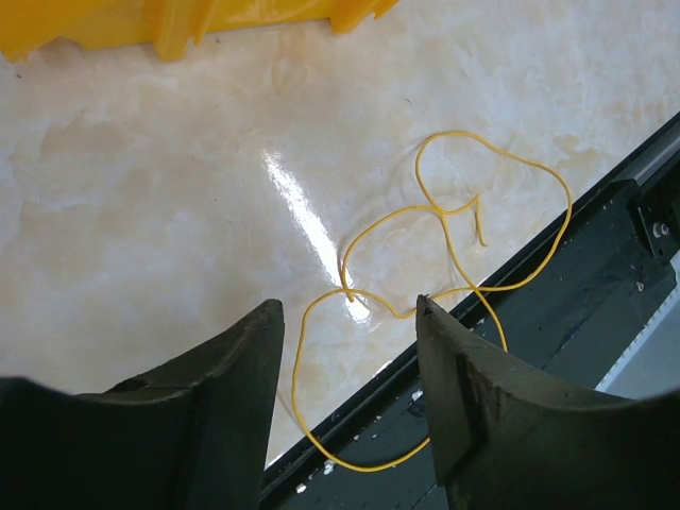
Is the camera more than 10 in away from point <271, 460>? No.
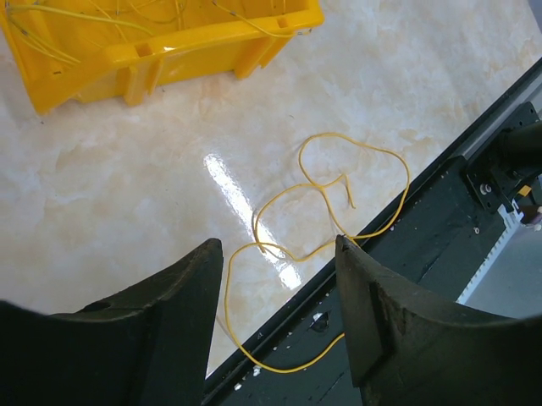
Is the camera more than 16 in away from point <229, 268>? No.
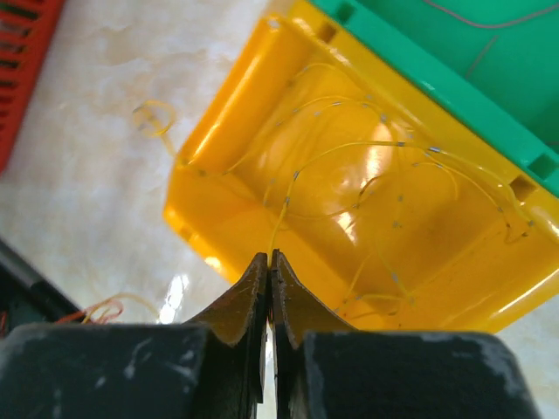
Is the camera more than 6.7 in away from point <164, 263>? Yes.
